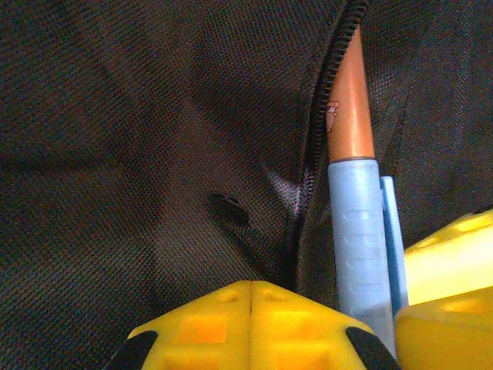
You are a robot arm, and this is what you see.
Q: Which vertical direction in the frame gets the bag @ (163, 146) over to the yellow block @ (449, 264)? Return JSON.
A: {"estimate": "down"}
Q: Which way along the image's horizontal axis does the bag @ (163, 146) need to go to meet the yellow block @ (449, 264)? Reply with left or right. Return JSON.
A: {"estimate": "right"}
